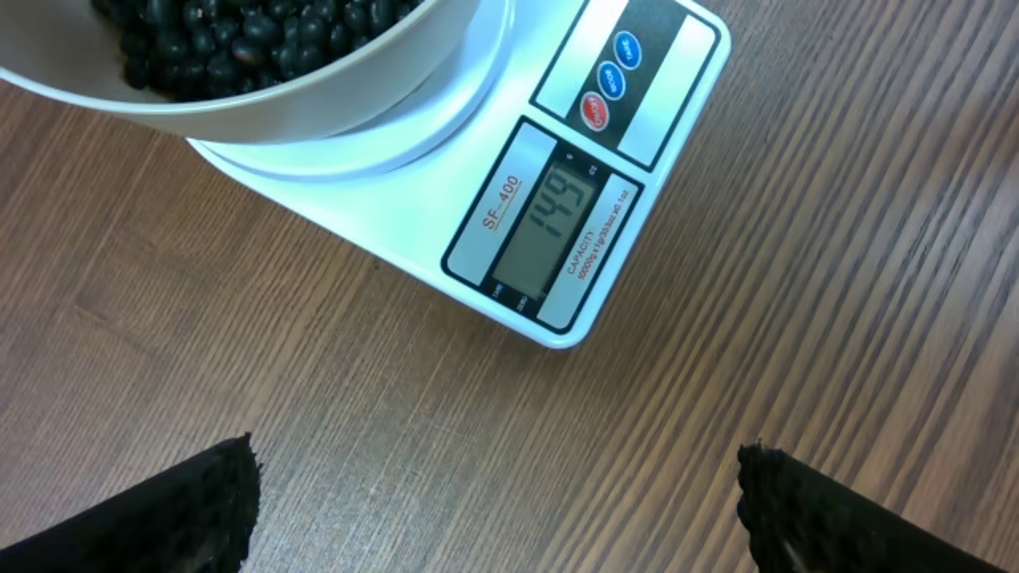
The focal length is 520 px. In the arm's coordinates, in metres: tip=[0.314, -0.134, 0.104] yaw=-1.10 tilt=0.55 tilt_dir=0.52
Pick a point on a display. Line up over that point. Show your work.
Display: pixel (558, 215)
Going straight down, the gripper lands at: (517, 397)
Gap right in the image ~ 0.015 m
Gap up in the image ~ 0.072 m
Image right, in the arm's axes = (cos(yaw), sin(yaw)) = (cos(-1.10), sin(-1.10)) = (0.454, -0.891)
Image up, in the arm's axes = (-sin(yaw), cos(yaw)) = (0.891, 0.454)
Move = gap right * image right + gap up * image up = 0.015 * (0.454, -0.891) + 0.072 * (0.891, 0.454) = (0.071, 0.019) m
New position = tip + move = (0.314, -0.134) + (0.071, 0.019) = (0.385, -0.115) m
Distance to move = sqrt(0.071**2 + 0.019**2) = 0.073 m
Lined up already (within 0.02 m)? 0.073 >= 0.02, so no
